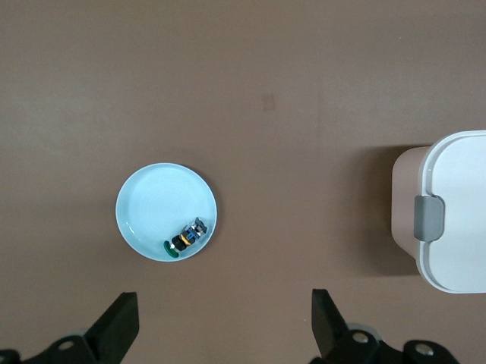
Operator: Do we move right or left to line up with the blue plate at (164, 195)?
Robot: left
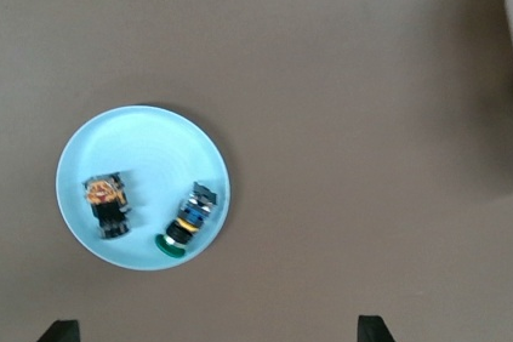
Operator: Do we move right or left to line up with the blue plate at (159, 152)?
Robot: left
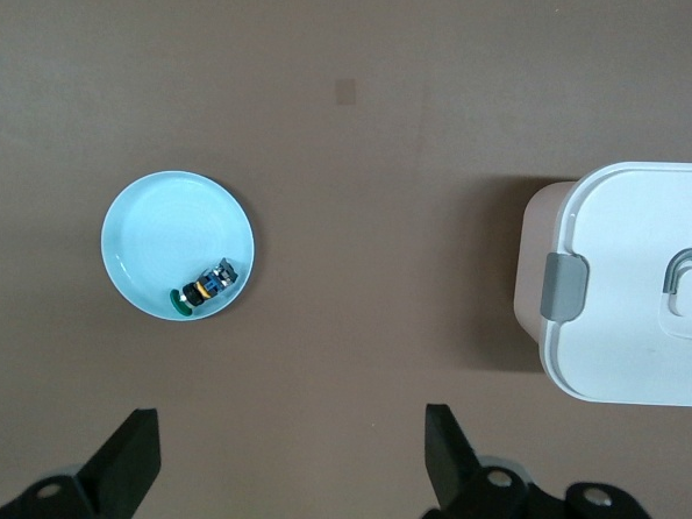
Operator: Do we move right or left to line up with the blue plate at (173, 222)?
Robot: left
